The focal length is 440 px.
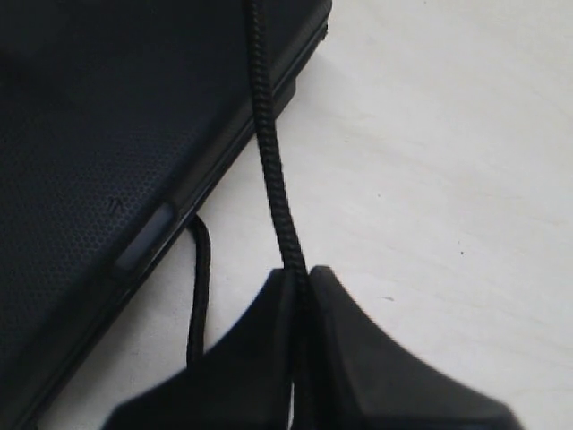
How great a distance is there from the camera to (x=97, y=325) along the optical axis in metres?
0.14

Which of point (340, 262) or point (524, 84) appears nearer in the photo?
point (340, 262)

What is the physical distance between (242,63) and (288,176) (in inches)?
2.76

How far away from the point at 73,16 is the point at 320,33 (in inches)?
3.89

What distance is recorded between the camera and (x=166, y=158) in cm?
14.4

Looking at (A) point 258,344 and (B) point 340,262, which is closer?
(A) point 258,344

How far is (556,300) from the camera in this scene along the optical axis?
220mm

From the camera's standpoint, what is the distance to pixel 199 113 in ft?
0.50

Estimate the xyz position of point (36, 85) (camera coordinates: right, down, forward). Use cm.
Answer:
(-8.0, -3.6, 14.3)

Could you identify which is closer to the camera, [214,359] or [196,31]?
[214,359]

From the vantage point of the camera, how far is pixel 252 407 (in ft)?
0.18

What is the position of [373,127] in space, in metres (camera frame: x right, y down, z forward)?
(0.046, -0.036, 0.232)

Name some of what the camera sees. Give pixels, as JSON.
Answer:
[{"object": "cord", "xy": [269, 152]}]

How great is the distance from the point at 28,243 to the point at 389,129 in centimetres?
17.4

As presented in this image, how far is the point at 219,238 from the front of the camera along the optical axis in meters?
0.20

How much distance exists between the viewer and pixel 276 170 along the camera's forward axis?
12.5 centimetres

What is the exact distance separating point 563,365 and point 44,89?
0.813ft

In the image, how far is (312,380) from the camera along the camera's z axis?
0.11 metres
